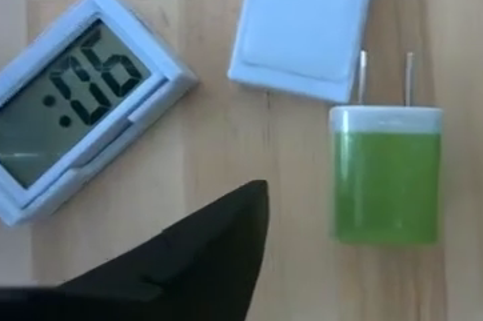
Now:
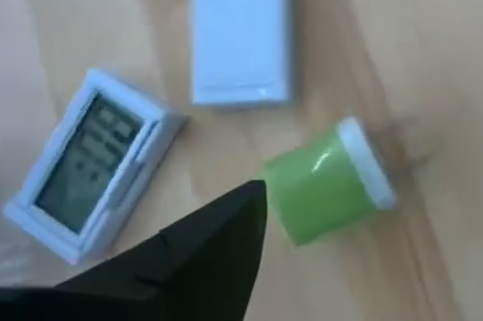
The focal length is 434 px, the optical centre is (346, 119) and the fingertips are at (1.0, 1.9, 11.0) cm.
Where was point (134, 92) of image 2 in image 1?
[144, 33]
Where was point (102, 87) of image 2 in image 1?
[106, 13]
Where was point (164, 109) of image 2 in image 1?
[179, 67]
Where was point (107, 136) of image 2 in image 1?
[95, 76]
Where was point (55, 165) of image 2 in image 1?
[15, 93]
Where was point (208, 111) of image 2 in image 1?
[235, 86]
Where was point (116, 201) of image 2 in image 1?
[86, 160]
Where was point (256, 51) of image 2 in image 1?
[319, 35]
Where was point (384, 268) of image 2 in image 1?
[382, 309]
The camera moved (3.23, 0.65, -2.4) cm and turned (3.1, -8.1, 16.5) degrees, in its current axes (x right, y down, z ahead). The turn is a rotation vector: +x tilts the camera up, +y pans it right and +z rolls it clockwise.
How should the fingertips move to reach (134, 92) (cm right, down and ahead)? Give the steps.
In image 1: (144, 33)
Lens distortion: small
With the camera's turn undone = (144, 33) rotated by (-3.1, 8.1, -16.5) degrees = (203, 109)
Parallax in x = 203 - 134 = 69 px
Pixels from centre = 203 - 346 = -143 px
Depth = (focal length × move right - pixels from centre × move ahead) / parallax = (434 × 3.23 - (-143) × (-2.4)) / 69 = (1401.82 - 343.2) / 69 = 1058.62 / 69 = 15.3 cm
Right of the camera = (x - centre x) × depth / focal length = (134 - 346) × 15.3 / 434 = -7.5 cm
Down from the camera = (y - centre y) × depth / focal length = (92 - 119) × 15.3 / 434 = -1.0 cm
Offset = (right, down, depth) - fingertips = (-7.5, -1.0, 15.3) - (1.0, 1.9, 11.0) = (-8.5, -2.9, 4.3) cm
Between the fingers? no
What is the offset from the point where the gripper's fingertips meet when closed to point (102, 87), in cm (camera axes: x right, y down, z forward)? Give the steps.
In image 1: (106, 13)
Lens distortion: small
With the camera's turn undone = (106, 13) rotated by (-3.1, 8.1, -16.5) degrees = (166, 102)
Parallax in x = 166 - 102 = 64 px
Pixels from centre = 166 - 346 = -180 px
Depth = (focal length × move right - pixels from centre × move ahead) / parallax = (434 × 3.23 - (-180) × (-2.4)) / 64 = (1401.82 - 432) / 64 = 969.82 / 64 = 15.2 cm
Right of the camera = (x - centre x) × depth / focal length = (102 - 346) × 15.2 / 434 = -8.5 cm
Down from the camera = (y - centre y) × depth / focal length = (87 - 119) × 15.2 / 434 = -1.1 cm
Offset = (right, down, depth) - fingertips = (-8.5, -1.1, 15.2) - (1.0, 1.9, 11.0) = (-9.5, -3.0, 4.2) cm
Between the fingers? no
